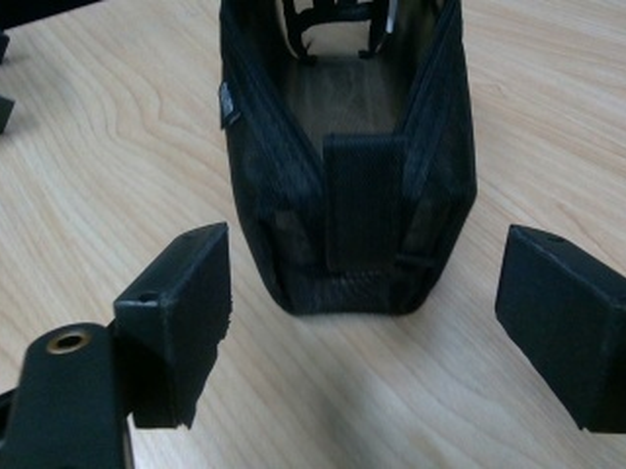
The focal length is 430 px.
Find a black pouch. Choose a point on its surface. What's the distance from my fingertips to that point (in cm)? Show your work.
Where the fingertips would meet: at (355, 258), depth ≈ 11.2 cm
Black pouch: at (400, 182), depth ≈ 10.4 cm
Ahead = object depth - fingertip depth = 10.4 - 11.2 = -0.8 cm
Right of the fingertips ≈ 1.0 cm
Down from the fingertips ≈ -1.9 cm
Straight-line distance = √(ahead² + right² + down²) = √((-0.8)² + 1.0² + (-1.9)²) = 2.3 cm
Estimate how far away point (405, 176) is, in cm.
11.7
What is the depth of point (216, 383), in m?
0.15
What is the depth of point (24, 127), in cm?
24.9
